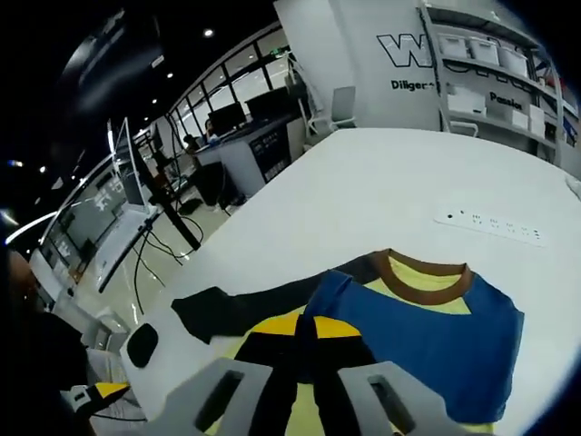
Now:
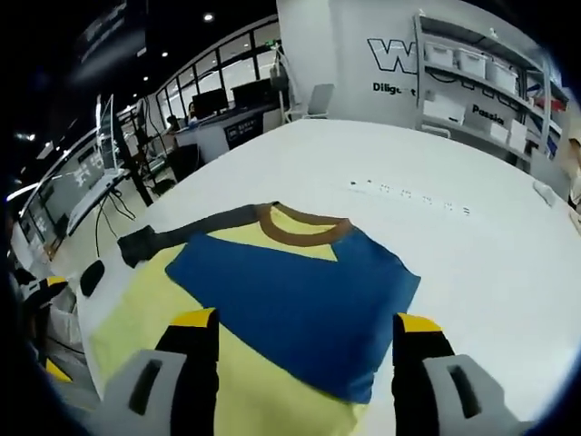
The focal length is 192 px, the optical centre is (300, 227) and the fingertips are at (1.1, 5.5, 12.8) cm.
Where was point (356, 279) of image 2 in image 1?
[487, 328]
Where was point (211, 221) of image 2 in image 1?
[328, 281]
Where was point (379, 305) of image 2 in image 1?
[509, 353]
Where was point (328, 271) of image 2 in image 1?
[467, 326]
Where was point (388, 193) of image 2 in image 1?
[481, 225]
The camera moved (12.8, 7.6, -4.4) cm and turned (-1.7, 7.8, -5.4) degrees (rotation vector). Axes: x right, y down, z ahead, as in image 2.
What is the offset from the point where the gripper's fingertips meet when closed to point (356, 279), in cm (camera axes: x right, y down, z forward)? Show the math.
Match in image 1: (487, 328)
Lens distortion: too large to triangulate
Depth by eye ~ 19.0 cm
Right of the camera ~ 5.8 cm
Down from the camera ~ 5.4 cm
Offset = (right, down, depth) - fingertips = (5.8, 5.4, 19.0) - (1.1, 5.5, 12.8) = (4.7, -0.1, 6.2) cm
Between the fingers? no
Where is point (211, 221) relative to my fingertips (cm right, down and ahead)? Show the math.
Match in image 1: (328, 281)
Lens distortion: too large to triangulate
Depth by eye ~ 29.3 cm
Right of the camera ~ -14.7 cm
Down from the camera ~ -1.1 cm
Offset = (right, down, depth) - fingertips = (-14.7, -1.1, 29.3) - (1.1, 5.5, 12.8) = (-15.8, -6.6, 16.5) cm
Between the fingers? no
